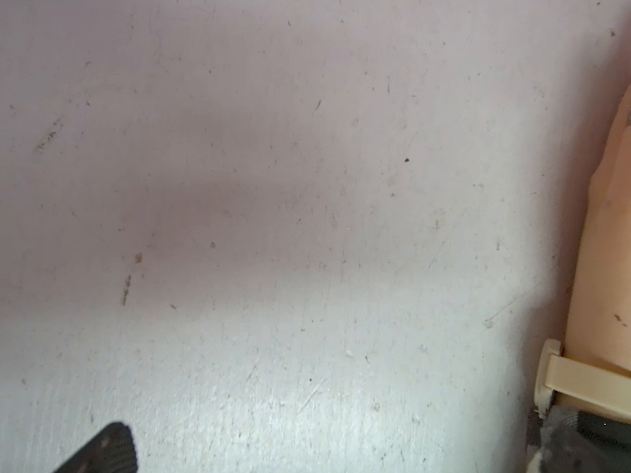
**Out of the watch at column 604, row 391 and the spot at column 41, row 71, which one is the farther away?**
the watch at column 604, row 391

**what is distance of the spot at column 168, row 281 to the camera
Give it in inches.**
~6.1 in

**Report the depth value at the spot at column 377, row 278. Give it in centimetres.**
~18.1 cm

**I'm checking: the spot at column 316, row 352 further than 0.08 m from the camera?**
yes

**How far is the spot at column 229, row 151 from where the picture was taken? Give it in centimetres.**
~15.7 cm

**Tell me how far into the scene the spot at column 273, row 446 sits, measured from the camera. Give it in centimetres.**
~17.1 cm

